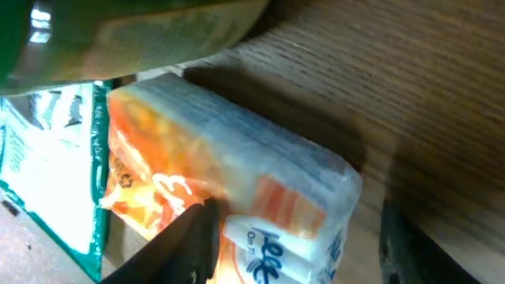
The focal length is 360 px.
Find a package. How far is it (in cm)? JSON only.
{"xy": [199, 150], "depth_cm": 9.5}
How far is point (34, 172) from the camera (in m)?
0.17
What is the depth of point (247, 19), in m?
0.09
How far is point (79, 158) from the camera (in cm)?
15.2
